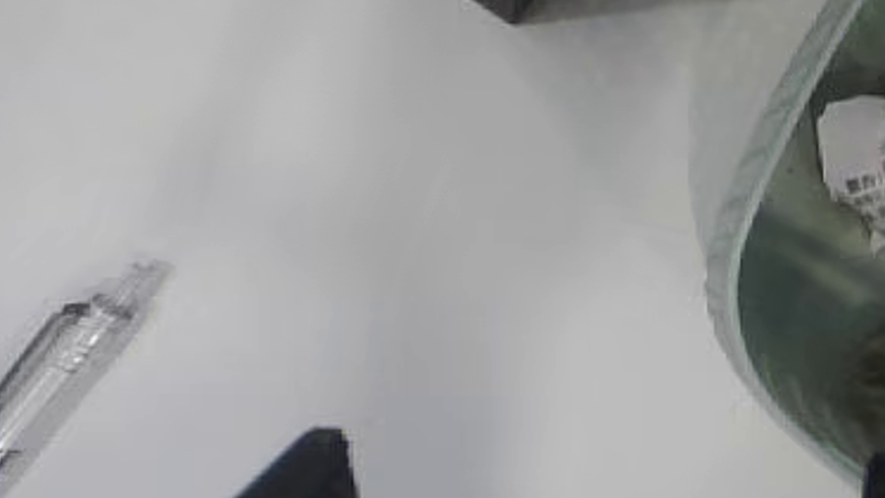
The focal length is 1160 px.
<question>The pen at pixel column 77, row 342 on the left side of the tool? Yes or no?</question>
<answer>yes</answer>
<question>find the forward offset of the pen at pixel column 77, row 342 from the fingertips along the gripper's pointing direction
Measure in cm. A rough figure will do.</question>
<answer>16</answer>
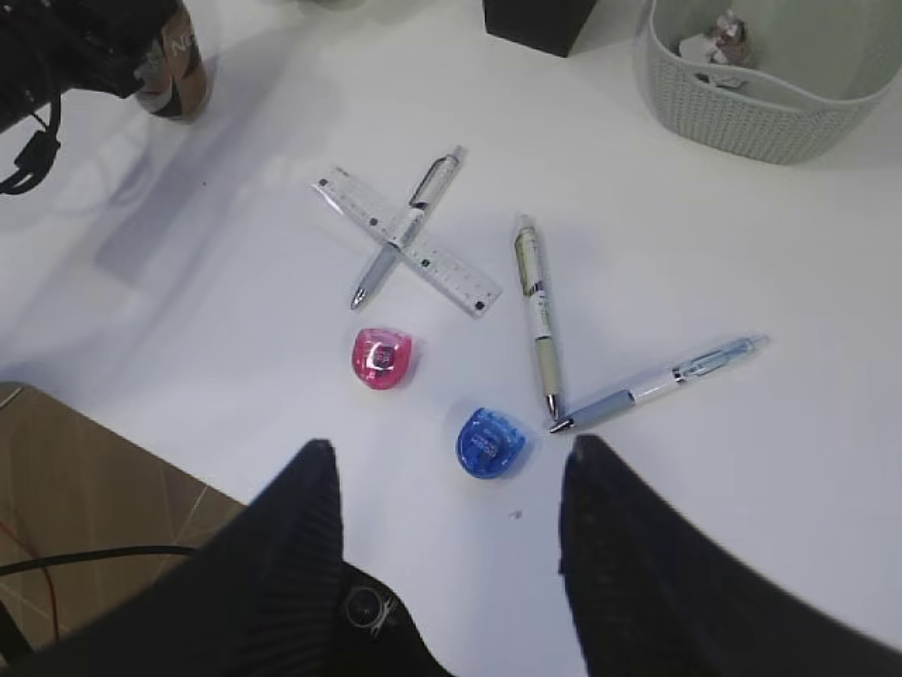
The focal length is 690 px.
<question>The blue pencil sharpener at pixel column 489, row 443 on the left side of the tool? Yes or no?</question>
<answer>no</answer>
<question>find the forward offset of the blue pencil sharpener at pixel column 489, row 443 from the fingertips along the gripper's pointing direction
Measure in cm. A rough figure will do.</question>
<answer>26</answer>
